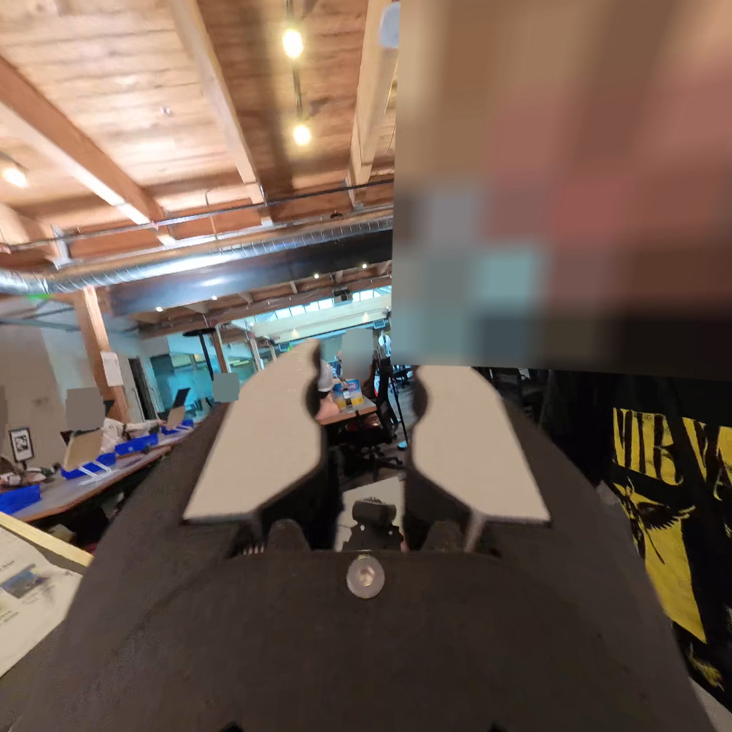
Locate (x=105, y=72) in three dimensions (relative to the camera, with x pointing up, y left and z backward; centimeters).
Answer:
(204.7, 181.6, -214.3)

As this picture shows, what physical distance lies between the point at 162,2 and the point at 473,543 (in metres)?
3.115

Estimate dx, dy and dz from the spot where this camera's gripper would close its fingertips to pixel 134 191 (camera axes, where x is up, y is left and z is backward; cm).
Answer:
(180.8, 242.4, -306.5)

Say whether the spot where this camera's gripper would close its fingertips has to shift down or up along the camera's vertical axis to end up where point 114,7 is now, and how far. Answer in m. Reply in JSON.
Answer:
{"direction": "up", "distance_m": 2.108}

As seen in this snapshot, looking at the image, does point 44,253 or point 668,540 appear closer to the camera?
point 668,540

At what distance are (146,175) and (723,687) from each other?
452.3 centimetres

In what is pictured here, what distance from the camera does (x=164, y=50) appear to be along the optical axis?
209.9 cm

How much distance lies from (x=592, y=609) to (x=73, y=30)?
3.312 m

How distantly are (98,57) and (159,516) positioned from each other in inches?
132.47

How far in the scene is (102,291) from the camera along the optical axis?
4154 mm

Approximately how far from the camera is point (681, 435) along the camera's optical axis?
0.308m

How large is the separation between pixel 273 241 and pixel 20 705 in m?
4.081

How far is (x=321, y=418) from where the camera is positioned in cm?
191.9

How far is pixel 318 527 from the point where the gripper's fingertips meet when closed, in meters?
0.631

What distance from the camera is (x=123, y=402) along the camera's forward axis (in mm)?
3973

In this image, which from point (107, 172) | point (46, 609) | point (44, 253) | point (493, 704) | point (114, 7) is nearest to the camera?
point (493, 704)

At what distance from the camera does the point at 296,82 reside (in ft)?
8.399

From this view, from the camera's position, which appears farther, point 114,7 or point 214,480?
point 114,7

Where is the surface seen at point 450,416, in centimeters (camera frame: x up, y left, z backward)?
(-1.4, -2.3, -8.5)

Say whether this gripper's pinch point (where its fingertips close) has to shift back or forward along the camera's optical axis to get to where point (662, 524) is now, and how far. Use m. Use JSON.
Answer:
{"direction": "forward", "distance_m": 0.194}

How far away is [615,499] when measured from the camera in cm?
39.2

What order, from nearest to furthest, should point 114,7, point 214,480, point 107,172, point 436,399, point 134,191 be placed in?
point 214,480, point 436,399, point 114,7, point 107,172, point 134,191

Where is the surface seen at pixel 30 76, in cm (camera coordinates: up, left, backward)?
(193.4, 224.3, -205.4)

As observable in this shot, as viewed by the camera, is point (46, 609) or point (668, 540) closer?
point (46, 609)

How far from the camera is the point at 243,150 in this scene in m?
2.646

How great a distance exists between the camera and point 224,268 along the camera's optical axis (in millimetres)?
4260

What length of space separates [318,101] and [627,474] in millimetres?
3644
